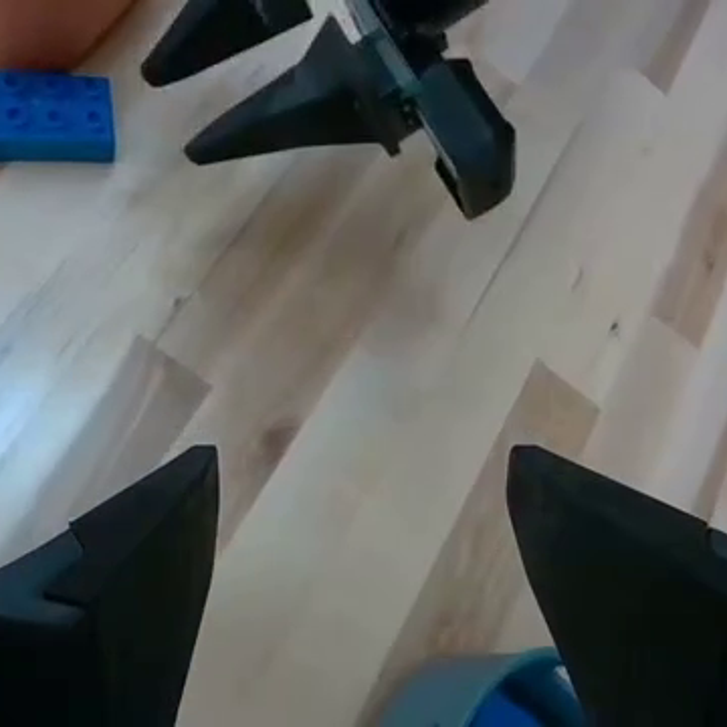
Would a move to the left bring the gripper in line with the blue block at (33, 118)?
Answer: Yes.
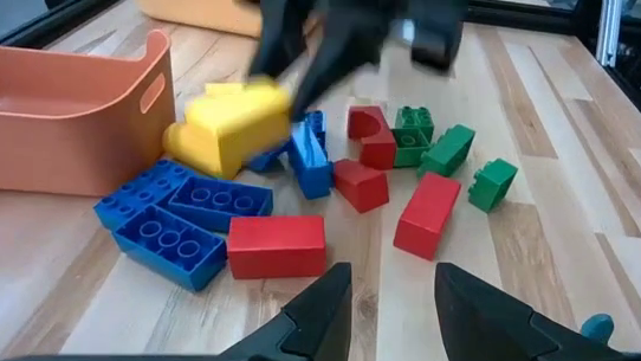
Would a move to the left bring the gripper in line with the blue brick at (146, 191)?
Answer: Yes.
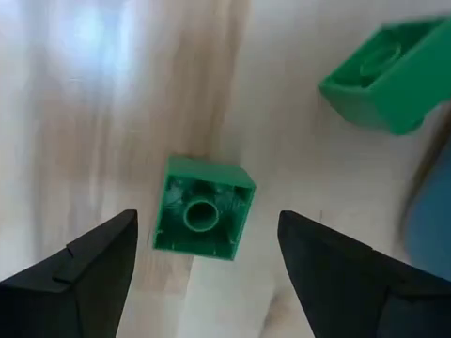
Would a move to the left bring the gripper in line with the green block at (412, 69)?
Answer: No.
